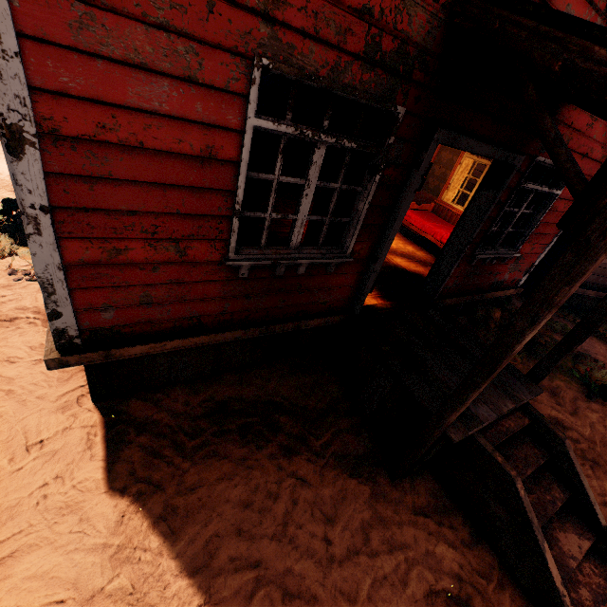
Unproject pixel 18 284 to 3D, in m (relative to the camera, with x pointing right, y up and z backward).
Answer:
(-4.01, 0.27, -4.27)

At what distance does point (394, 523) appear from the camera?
3.06 metres

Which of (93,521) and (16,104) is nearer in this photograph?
(16,104)

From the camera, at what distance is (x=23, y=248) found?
488 centimetres

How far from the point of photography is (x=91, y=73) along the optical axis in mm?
1647

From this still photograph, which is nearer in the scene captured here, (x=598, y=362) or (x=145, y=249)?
(x=145, y=249)

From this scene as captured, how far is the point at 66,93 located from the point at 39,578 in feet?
10.5

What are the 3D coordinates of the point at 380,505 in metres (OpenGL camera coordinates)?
(0.80, -2.10, -3.15)

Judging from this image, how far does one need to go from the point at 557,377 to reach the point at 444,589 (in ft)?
14.7

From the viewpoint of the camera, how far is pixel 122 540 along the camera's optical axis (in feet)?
7.91

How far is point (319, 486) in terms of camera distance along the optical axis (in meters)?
3.15

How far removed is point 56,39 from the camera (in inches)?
59.5

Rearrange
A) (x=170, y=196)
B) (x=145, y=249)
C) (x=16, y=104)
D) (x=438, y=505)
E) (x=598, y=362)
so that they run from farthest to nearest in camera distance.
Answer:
(x=598, y=362) → (x=438, y=505) → (x=145, y=249) → (x=170, y=196) → (x=16, y=104)

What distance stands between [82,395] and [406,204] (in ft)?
13.3

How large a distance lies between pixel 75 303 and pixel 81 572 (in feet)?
6.49

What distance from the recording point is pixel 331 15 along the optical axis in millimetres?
2002

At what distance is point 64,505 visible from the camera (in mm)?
2492

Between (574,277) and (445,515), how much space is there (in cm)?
277

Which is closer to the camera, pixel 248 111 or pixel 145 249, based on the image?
pixel 248 111

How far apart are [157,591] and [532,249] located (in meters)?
7.36

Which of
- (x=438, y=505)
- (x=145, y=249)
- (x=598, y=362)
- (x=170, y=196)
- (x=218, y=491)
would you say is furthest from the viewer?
(x=598, y=362)

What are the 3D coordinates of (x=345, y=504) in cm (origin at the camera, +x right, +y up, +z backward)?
(43, -204, -308)

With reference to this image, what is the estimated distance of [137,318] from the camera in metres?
2.71
